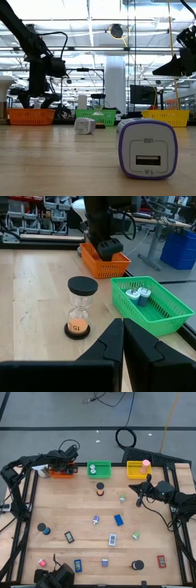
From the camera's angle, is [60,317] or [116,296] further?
[116,296]

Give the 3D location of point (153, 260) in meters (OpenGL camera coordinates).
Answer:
(1.111, 0.681, -3.485)

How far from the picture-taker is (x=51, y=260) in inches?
23.41

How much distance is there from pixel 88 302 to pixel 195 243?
350.9cm

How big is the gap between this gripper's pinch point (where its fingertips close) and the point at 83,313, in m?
0.202

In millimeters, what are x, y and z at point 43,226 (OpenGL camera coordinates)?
(-711, 878, -2322)

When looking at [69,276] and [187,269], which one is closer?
[69,276]

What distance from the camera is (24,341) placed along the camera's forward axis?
0.293 meters

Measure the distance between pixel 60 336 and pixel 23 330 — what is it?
0.066m

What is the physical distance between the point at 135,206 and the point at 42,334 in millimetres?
326

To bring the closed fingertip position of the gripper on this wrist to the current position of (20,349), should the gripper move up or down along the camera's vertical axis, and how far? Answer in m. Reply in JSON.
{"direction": "down", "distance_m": 0.068}

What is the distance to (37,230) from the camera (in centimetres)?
221.6

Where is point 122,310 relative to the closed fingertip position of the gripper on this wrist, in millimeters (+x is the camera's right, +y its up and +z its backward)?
(38, -16, -269)

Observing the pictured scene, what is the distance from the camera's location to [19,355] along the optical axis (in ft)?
0.882

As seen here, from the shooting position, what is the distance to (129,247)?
3.975 meters

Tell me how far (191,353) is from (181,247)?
10.878 feet

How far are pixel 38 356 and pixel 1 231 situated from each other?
51.7cm

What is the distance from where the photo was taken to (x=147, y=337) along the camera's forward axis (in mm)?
77

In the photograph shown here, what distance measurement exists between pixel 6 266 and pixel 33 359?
0.344 m

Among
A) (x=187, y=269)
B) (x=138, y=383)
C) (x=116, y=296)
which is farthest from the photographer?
(x=187, y=269)

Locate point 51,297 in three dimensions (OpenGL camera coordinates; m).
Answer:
(-0.107, -0.008, -0.411)

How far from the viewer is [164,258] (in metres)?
3.566

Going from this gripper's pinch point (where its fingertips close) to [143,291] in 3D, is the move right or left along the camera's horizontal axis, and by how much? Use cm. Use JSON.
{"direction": "right", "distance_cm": 9.2}

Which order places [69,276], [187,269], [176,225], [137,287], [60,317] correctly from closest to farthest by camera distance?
[60,317]
[137,287]
[69,276]
[176,225]
[187,269]

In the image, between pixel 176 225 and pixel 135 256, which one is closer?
pixel 176 225

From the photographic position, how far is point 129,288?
43.2 centimetres

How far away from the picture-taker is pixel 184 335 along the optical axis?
1.129ft
